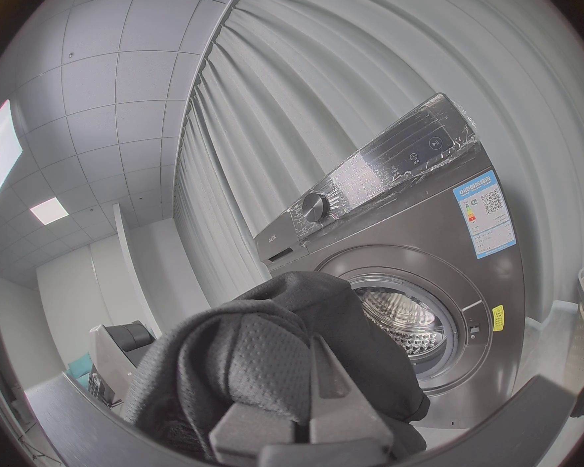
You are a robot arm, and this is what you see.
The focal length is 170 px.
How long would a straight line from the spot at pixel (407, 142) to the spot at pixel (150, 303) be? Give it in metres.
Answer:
4.431 metres
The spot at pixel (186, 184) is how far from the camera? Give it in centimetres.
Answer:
237.5 centimetres
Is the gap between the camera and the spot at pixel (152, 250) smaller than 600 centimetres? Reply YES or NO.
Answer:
YES
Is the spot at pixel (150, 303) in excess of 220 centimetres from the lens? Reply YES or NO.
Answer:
YES
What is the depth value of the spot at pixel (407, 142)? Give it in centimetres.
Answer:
20.4 centimetres
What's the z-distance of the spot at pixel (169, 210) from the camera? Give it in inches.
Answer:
143.9 inches
